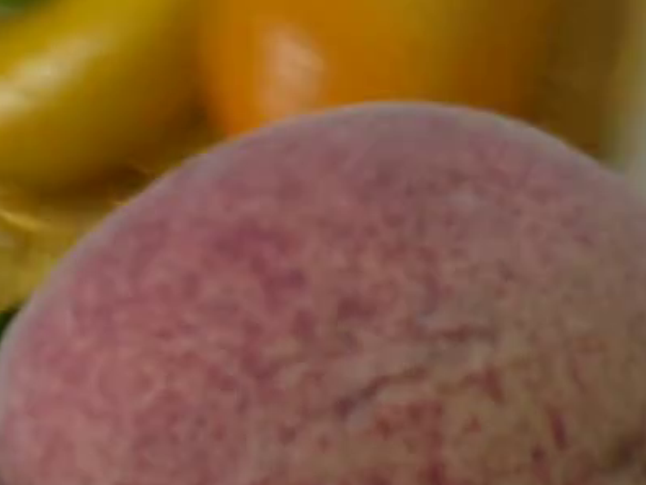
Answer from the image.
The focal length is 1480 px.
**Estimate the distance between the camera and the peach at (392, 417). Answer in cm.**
9.7 cm

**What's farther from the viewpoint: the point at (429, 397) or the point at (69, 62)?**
The point at (69, 62)

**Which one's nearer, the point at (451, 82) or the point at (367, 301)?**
The point at (367, 301)

